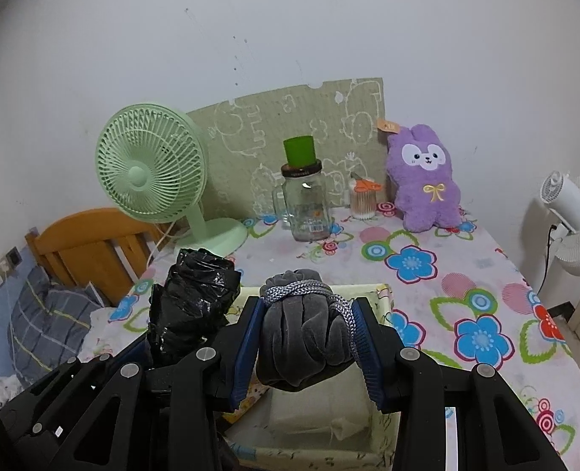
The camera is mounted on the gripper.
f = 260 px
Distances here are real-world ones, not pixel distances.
range pixel x=321, y=340 to pixel x=489, y=302:
0.301 m.
range pixel x=505, y=160 to pixel x=293, y=212:
0.557 m.
range pixel x=381, y=66 to pixel x=168, y=200:
0.478 m.
